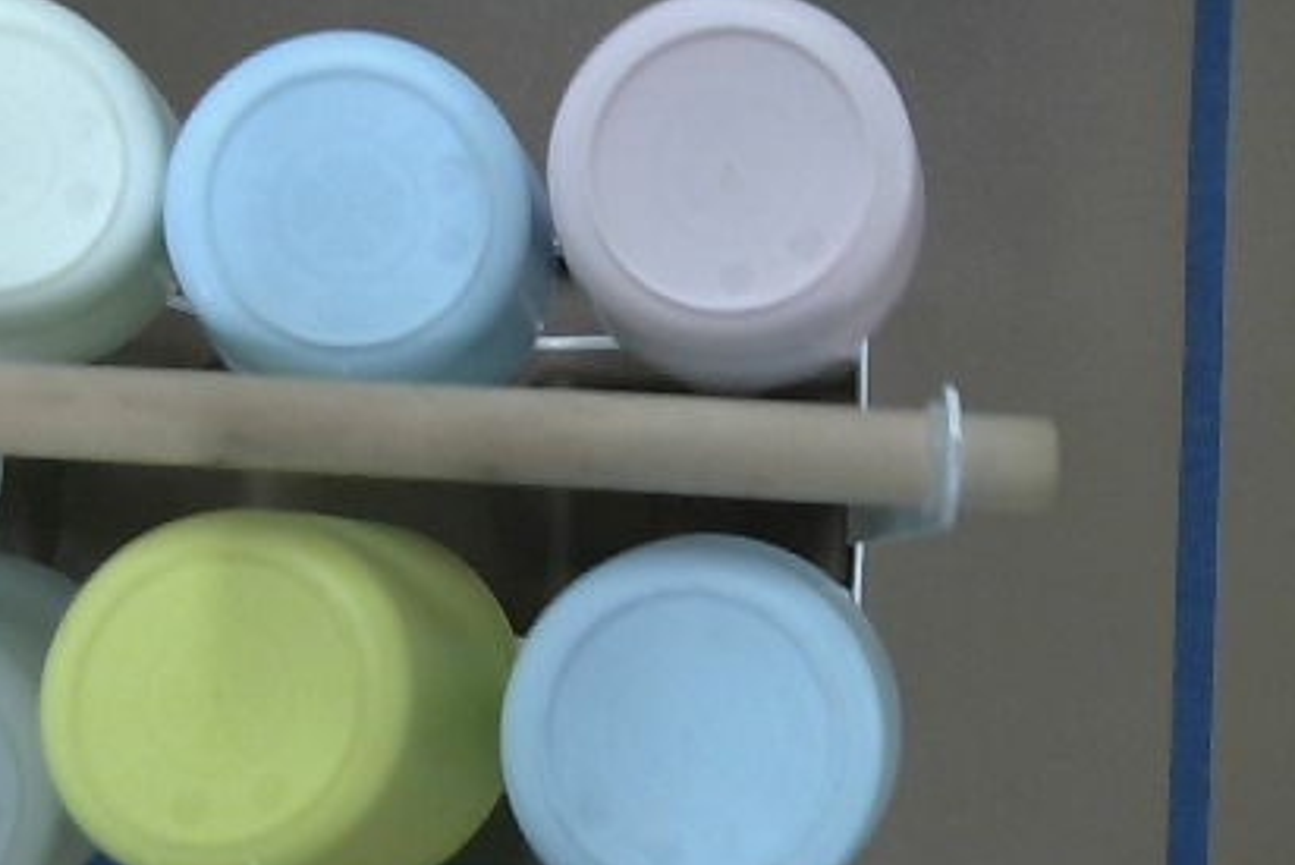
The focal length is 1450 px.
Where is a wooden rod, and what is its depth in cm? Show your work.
Pixel: (507, 435)
Endpoints: (287, 469), (292, 378)
Apparent span = √((292 - 287)² + (469 - 378)²) = 91 px
Actual span ≈ 1.3 cm
Depth = focal length × actual span / apparent span = 1450 × 1.3 / 91 = 20.7 cm
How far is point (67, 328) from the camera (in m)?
0.245
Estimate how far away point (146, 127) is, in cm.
24.3
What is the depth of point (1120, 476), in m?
0.374
